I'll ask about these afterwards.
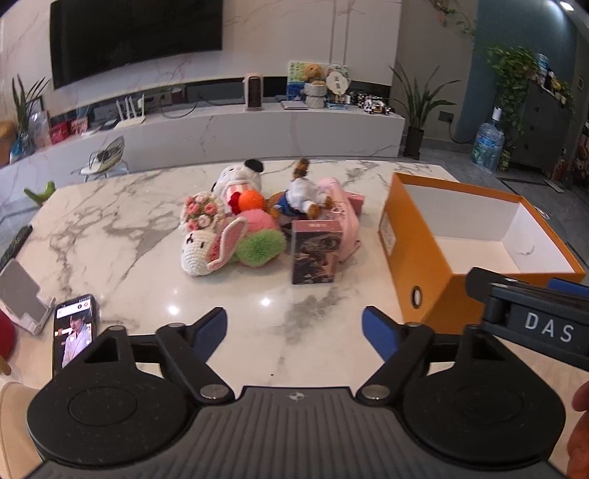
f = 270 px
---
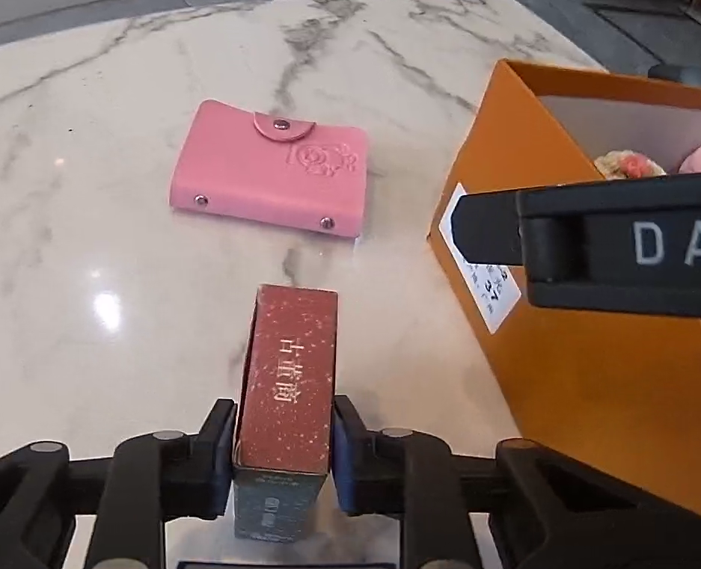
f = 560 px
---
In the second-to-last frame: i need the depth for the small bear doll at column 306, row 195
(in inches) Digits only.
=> 14.2
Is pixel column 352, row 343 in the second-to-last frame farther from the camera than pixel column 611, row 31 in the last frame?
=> No.
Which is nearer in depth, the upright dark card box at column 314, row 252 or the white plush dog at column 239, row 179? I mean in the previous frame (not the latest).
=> upright dark card box
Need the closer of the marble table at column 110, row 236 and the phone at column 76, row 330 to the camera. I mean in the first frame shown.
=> phone
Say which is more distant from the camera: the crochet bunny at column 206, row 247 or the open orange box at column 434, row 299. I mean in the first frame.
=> crochet bunny
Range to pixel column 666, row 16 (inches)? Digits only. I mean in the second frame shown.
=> 90.5
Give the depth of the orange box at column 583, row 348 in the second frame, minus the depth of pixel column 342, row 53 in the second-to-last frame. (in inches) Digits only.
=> -52.0
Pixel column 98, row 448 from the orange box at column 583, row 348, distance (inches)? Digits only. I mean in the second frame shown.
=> 7.9
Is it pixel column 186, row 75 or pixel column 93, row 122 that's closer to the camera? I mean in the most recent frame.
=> pixel column 93, row 122
